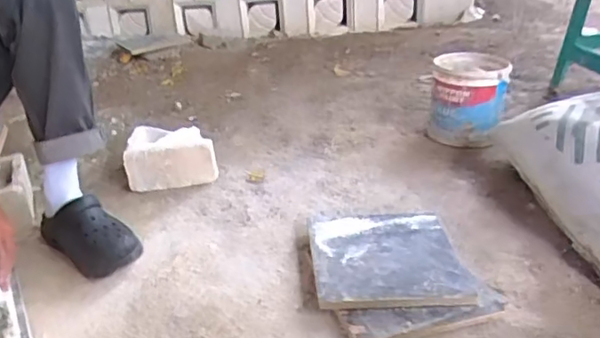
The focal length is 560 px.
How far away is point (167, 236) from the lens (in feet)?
3.488

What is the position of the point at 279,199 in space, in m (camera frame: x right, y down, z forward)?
(-0.044, 0.065, 1.196)

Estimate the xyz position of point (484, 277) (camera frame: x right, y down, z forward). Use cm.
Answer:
(31.3, 18.4, 98.7)

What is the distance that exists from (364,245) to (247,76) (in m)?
1.026

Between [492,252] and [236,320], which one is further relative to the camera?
[492,252]

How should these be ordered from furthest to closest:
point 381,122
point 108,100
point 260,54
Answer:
point 260,54 → point 108,100 → point 381,122

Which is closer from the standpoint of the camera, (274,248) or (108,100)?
(274,248)

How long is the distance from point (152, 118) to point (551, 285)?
1.096 m

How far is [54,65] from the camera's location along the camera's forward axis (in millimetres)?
888

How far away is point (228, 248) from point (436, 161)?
563 millimetres

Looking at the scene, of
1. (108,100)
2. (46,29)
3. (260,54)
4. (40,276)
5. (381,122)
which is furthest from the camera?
(260,54)

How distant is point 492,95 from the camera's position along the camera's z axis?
1.352 metres

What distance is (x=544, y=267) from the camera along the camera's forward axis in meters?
0.998

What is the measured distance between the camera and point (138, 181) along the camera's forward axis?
3.979 feet

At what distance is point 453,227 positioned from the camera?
1.090 metres

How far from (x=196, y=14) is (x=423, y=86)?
37.54 inches

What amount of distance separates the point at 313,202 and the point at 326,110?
0.482 metres

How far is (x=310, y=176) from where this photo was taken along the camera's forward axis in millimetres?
1283

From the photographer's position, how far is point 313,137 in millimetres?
1477

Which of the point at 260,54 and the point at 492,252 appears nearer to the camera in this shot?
the point at 492,252

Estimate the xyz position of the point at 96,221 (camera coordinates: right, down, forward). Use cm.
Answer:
(-35.7, 9.3, 97.3)

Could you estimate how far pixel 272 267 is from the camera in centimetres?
100.3

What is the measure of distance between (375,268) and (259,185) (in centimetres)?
39.2
